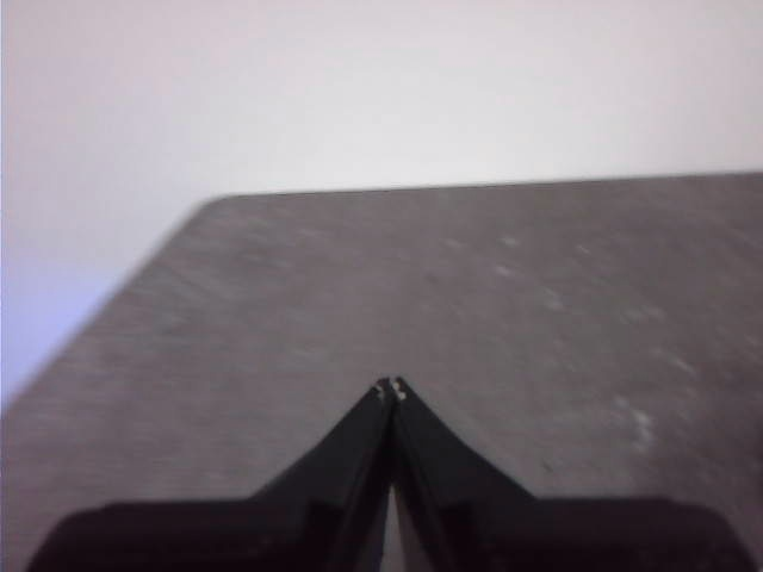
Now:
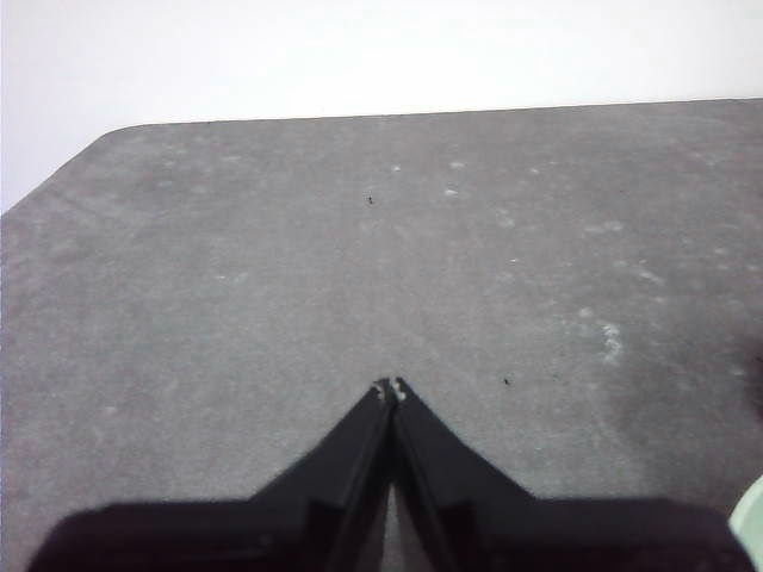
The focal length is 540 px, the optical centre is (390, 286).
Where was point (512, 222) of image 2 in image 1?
[559, 304]
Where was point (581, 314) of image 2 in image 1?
[617, 402]
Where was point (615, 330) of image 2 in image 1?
[648, 420]
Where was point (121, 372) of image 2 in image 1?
[224, 439]
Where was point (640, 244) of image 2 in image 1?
[679, 332]
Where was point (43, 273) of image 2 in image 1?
[158, 343]
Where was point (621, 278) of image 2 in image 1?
[658, 367]
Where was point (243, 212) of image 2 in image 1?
[320, 288]
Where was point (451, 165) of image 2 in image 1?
[505, 241]
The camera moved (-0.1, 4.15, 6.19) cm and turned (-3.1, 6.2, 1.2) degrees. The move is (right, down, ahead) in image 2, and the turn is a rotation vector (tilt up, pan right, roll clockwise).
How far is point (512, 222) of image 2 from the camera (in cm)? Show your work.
In image 1: (559, 304)
Lens distortion: small
With the camera's turn undone = (559, 304) rotated by (3.1, -6.2, -1.2) degrees = (497, 272)
Shift in y = 272 - 222 = 50 px
Pixels from centre = 272 - 286 = -14 px
Depth = (focal length * move down - pixels from centre * move ahead) / shift = (540 * 4.15 - (-14) * 6.19) / 50 = (2241 - (-86.66)) / 50 = 2327.66 / 50 = 46.6 cm
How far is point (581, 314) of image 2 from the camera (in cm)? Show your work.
In image 1: (617, 402)
Lens distortion: small
With the camera's turn undone = (617, 402) rotated by (3.1, -6.2, -1.2) degrees = (551, 364)
Shift in y = 364 - 314 = 50 px
Pixels from centre = 364 - 286 = 78 px
Depth = (focal length * move down - pixels from centre * move ahead) / shift = (540 * 4.15 - 78 * 6.19) / 50 = (2241 - 482.82) / 50 = 1758.18 / 50 = 35.2 cm
